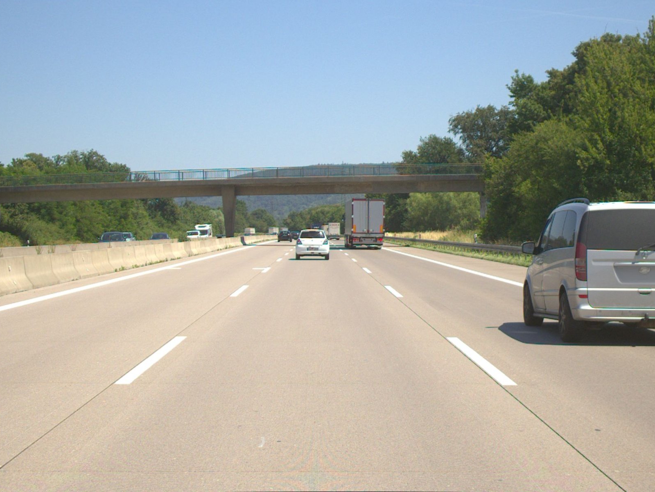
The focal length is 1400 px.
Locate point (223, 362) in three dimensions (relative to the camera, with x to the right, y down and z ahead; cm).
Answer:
(-117, 130, 1581)

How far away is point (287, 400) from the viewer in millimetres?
12363

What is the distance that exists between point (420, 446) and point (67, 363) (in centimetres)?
679

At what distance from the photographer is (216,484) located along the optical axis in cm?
838

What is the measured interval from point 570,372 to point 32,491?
26.8 feet

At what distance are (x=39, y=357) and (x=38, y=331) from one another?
4.13 m

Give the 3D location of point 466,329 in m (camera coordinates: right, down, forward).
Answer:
(2.08, 1.23, 20.99)

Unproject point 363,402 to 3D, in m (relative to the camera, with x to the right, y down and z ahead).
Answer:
(0.32, 1.35, 12.23)

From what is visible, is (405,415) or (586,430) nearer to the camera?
(586,430)

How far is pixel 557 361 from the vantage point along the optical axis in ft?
52.9

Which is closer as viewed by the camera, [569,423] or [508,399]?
[569,423]

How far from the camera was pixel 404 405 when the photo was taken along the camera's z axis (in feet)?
39.6

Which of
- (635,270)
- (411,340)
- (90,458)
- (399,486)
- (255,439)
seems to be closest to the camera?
(399,486)

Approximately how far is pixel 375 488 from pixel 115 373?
21.8 ft

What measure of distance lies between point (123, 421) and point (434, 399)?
9.67 ft

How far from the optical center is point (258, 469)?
8869mm

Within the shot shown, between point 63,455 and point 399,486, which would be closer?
point 399,486

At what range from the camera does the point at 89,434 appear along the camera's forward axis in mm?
10283

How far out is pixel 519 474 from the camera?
28.8 feet

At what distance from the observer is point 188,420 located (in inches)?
434

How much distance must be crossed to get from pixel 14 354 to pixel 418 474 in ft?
29.2

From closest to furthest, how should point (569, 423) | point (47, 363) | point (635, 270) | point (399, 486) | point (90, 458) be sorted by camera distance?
point (399, 486), point (90, 458), point (569, 423), point (47, 363), point (635, 270)

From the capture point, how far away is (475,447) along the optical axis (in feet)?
32.2
